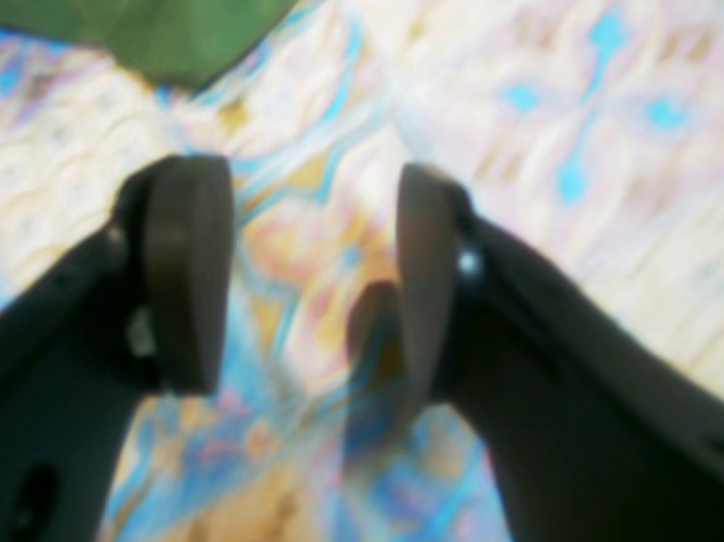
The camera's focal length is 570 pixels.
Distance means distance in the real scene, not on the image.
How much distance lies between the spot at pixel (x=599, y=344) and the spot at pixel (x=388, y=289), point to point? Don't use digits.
twelve centimetres
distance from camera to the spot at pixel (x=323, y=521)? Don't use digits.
eighteen centimetres
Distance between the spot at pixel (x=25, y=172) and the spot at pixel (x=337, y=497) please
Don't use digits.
eighteen centimetres
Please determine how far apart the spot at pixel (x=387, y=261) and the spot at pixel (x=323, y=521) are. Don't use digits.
eight centimetres
